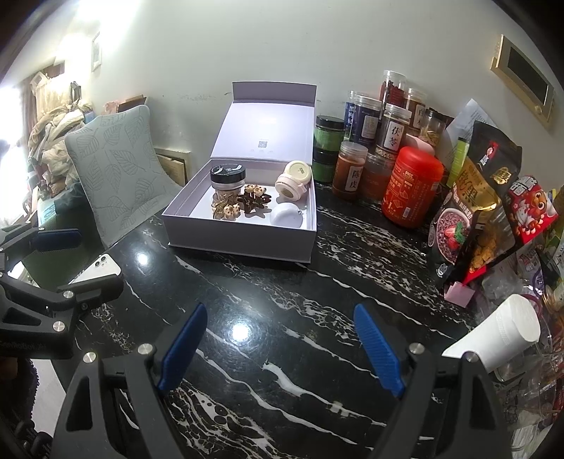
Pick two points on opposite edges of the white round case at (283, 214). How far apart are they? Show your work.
Real size ≈ 5.0 cm
Edge pixels: (270, 213), (302, 216)
Size in pixels = sqrt((302 - 270)^2 + (216 - 213)^2) = 32 px
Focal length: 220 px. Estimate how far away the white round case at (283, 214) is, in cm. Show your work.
Distance from the camera = focal length * real size / size in pixels = 220 * 5.0 / 32 = 34.4 cm
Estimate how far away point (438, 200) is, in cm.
41.5
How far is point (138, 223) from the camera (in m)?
0.755
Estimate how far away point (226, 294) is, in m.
0.269
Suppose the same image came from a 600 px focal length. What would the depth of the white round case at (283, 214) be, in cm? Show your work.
Distance from the camera = focal length * real size / size in pixels = 600 * 5.0 / 32 = 93.8 cm
